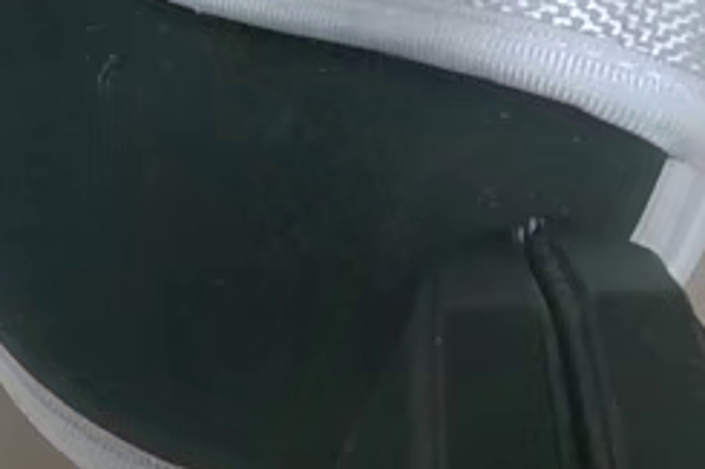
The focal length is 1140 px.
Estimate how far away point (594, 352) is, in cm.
6.9
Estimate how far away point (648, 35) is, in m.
0.094
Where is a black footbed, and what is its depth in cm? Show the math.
Pixel: (197, 208)
Edge pixels: (182, 465), (320, 44)
Size in the image = sqrt((320 - 182)**2 + (465 - 44)**2) = 443 px
Physical size ~ 3.9 cm
Distance from the camera = focal length * physical size / size in the image = 1140 * 3.9 / 443 = 10.0 cm
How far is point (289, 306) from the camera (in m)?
0.096
